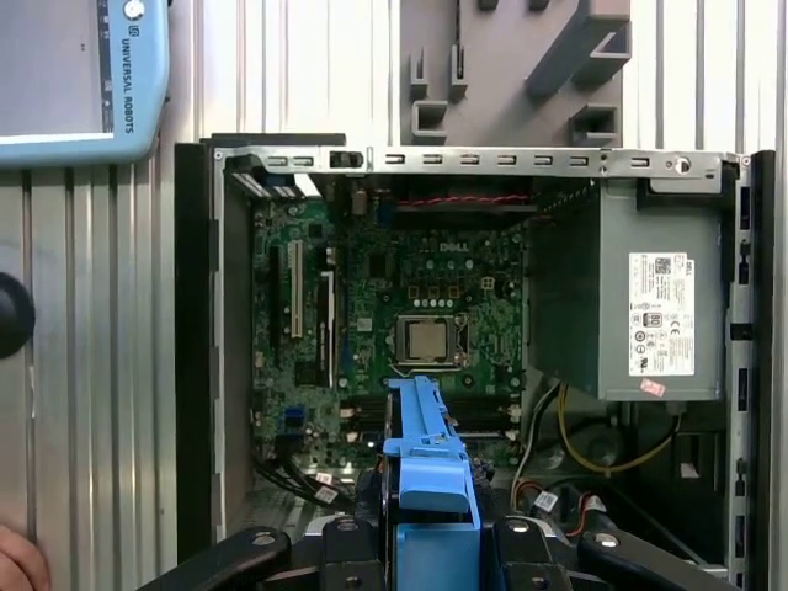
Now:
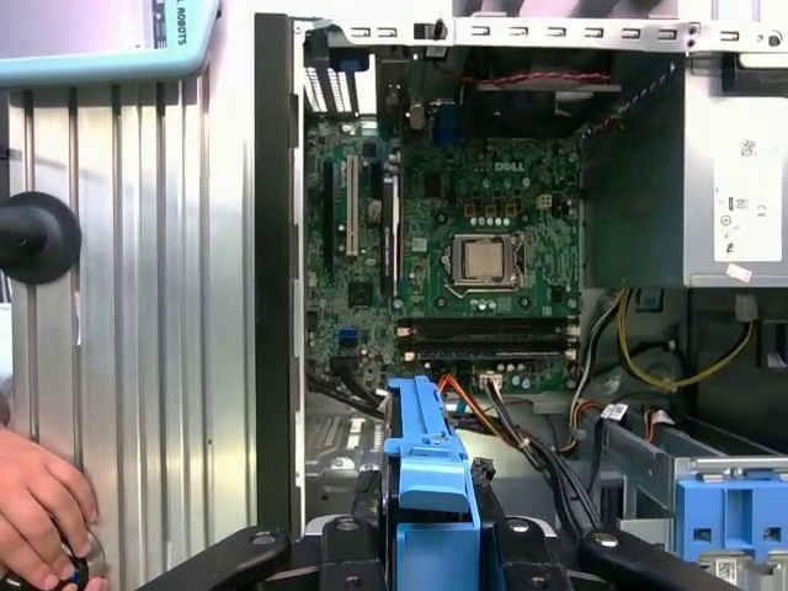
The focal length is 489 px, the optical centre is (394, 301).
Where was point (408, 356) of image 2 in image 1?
[350, 437]
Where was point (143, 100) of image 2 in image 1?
[96, 184]
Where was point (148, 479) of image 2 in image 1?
[101, 551]
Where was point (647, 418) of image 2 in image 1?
[580, 503]
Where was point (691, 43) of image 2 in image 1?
[603, 169]
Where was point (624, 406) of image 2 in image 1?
[555, 497]
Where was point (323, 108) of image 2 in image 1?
[266, 194]
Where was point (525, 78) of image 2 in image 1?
[442, 201]
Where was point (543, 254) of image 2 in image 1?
[487, 333]
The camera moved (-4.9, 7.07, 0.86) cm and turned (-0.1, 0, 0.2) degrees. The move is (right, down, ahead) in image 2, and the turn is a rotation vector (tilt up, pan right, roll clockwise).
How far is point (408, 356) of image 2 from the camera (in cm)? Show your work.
In image 1: (350, 437)
Lens distortion: small
Corrected for the turn = (350, 437) rotated by (0.1, 0, -0.2) degrees = (350, 436)
Shift in y = 436 − 356 = 80 px
Pixels from centre = 436 − 301 = 135 px
Depth = (focal length × move down − pixels from centre × move ahead) / shift = (489 × 7.07 − 135 × 0.86) / 80 = (3457.23 − 116.1) / 80 = 3341.13 / 80 = 41.8 cm
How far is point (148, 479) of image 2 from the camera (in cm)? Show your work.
In image 1: (101, 551)
Lens distortion: small
Corrected for the turn = (101, 551) rotated by (0.1, 0, -0.2) degrees = (102, 551)
Shift in y = 551 − 479 = 72 px
Pixels from centre = 551 − 301 = 250 px
Depth = (focal length × move down − pixels from centre × move ahead) / shift = (489 × 7.07 − 250 × 0.86) / 72 = (3457.23 − 215) / 72 = 3242.23 / 72 = 45.0 cm
